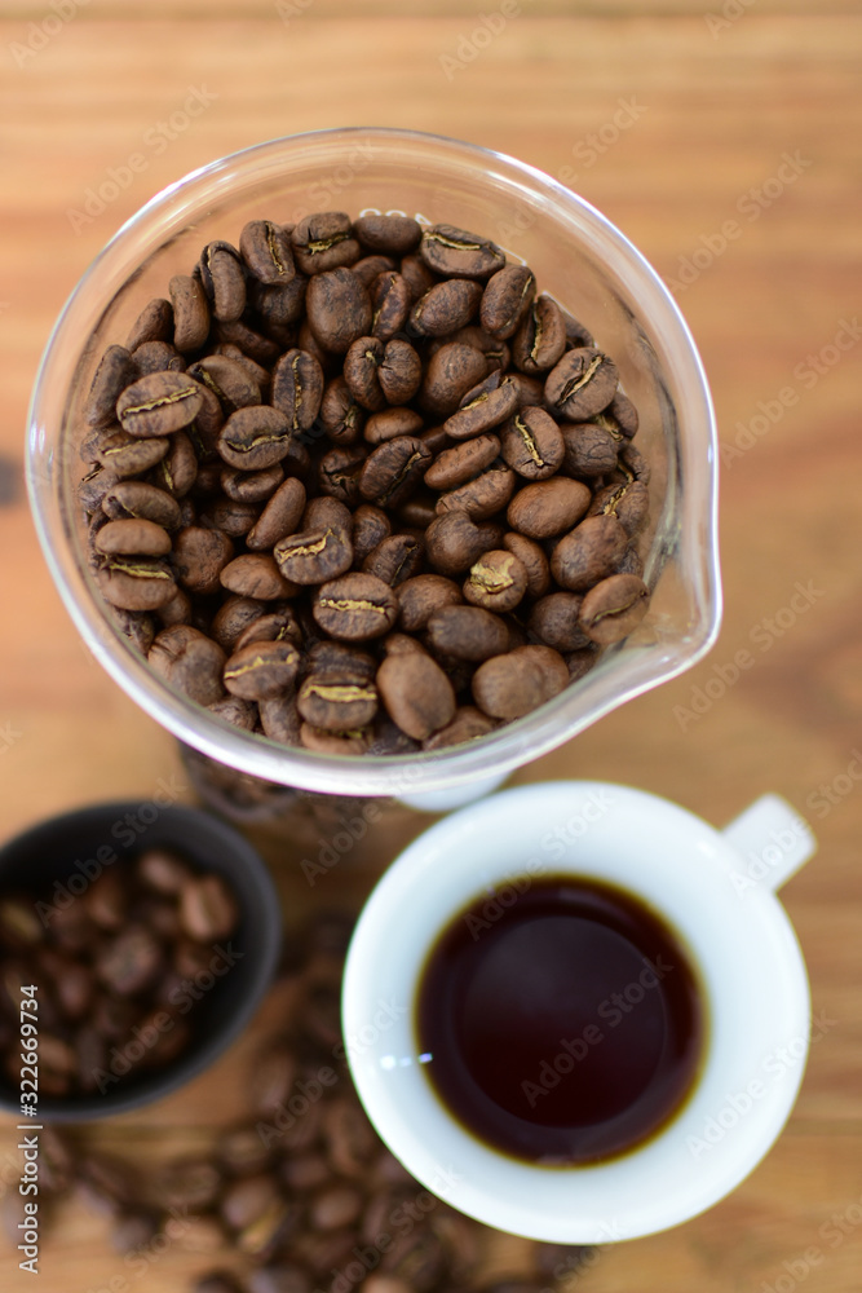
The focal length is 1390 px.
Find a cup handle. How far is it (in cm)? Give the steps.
Pixel: (772, 838)
Opposite edges: (745, 810), (801, 865)
Span in the image = sqrt((801 - 745)**2 + (865 - 810)**2) = 78 px
Real span ~ 1.2 cm
Distance = focal length * real span / span in the image = 1390 * 1.2 / 78 = 21.4 cm
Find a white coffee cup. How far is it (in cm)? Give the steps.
Pixel: (715, 948)
Opposite edges: (381, 1134), (812, 851)
Span in the image = sqrt((812 - 381)**2 + (1134 - 851)**2) = 516 px
Real span ~ 7.8 cm
Distance = focal length * real span / span in the image = 1390 * 7.8 / 516 = 21.0 cm
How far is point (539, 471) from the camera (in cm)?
19.6
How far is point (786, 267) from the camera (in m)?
0.260
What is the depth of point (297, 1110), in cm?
24.6
